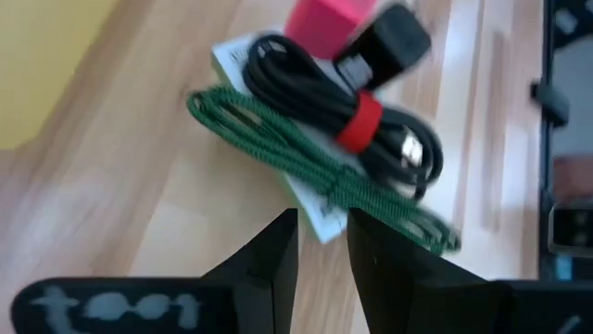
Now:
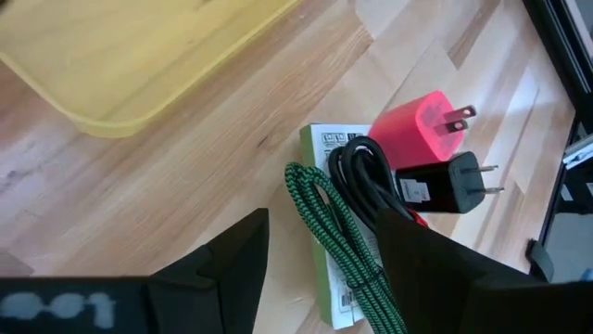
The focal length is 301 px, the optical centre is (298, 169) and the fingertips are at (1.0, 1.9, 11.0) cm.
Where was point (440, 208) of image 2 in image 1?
[387, 76]
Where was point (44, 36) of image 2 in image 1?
out of view
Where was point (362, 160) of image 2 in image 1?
[272, 61]
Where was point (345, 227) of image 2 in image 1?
[292, 142]
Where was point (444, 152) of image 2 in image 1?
[361, 13]
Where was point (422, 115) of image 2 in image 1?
out of view
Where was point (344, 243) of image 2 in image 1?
[297, 157]
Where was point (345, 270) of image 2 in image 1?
[309, 182]
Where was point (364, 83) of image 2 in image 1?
out of view
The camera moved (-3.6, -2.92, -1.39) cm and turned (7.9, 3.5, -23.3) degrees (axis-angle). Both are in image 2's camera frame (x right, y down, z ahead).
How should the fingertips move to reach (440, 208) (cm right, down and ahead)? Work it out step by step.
Same point in image 1: (387, 76)
Lens distortion: small
Corrected for the turn = (387, 76) rotated by (-7.9, -3.5, 23.3) degrees = (386, 157)
Disparity in x = 386 − 440 = -54 px
Pixels from centre = 386 − 298 = 88 px
Depth = (focal length × move right − pixels from centre × move ahead) / disparity = (301 × (-3.6) − 88 × (-1.39)) / (-54) = (-1083.6 − (-122.32)) / (-54) = -961.28 / (-54) = 17.8 cm
Right of the camera = (x − centre x) × depth / focal length = (440 − 298) × 17.8 / 301 = 8.4 cm
Down from the camera = (y − centre y) × depth / focal length = (208 − 169) × 17.8 / 301 = 2.3 cm
From the fingertips = (right, down, depth) − fingertips = (8.4, 2.3, 17.8) − (1.0, 1.9, 11.0) = (7.4, 0.4, 6.8) cm
Between the fingers? no
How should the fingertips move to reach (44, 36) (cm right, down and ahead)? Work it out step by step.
Same point in image 1: out of view, so can't triangulate
Depth by eye ≈ 13.6 cm
Right of the camera ≈ -11.7 cm
Down from the camera ≈ -6.1 cm
From the fingertips = (right, down, depth) − fingertips = (-11.7, -6.1, 13.6) − (1.0, 1.9, 11.0) = (-12.7, -8.0, 2.6) cm
Between the fingers? no
